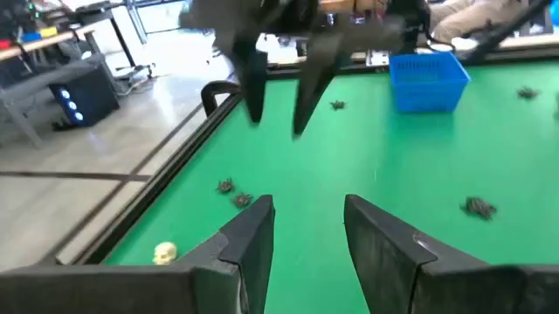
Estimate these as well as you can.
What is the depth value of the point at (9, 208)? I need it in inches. 73.5 in.
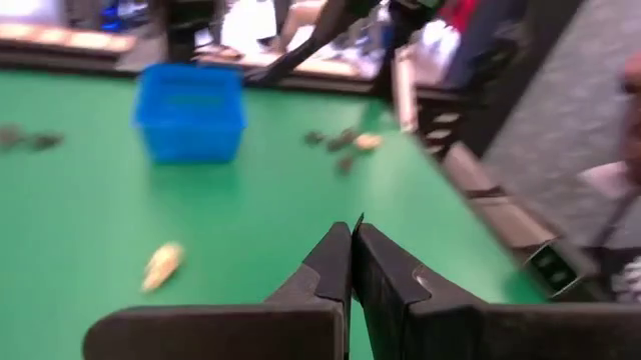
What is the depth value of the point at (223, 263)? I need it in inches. 11.2 in.
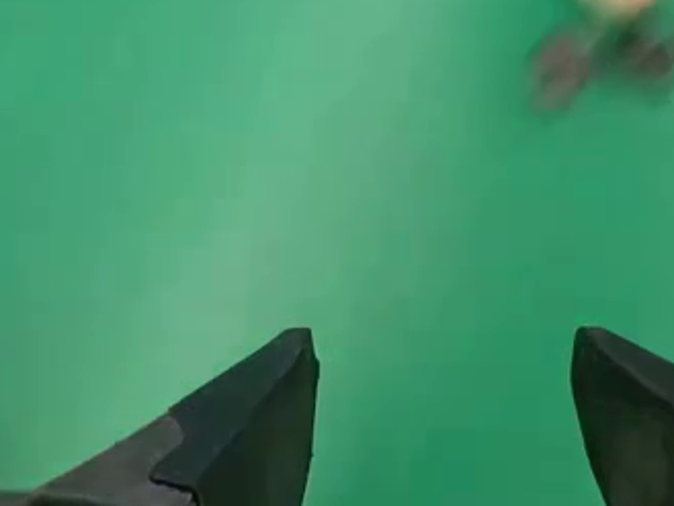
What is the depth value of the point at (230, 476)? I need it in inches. 2.6 in.
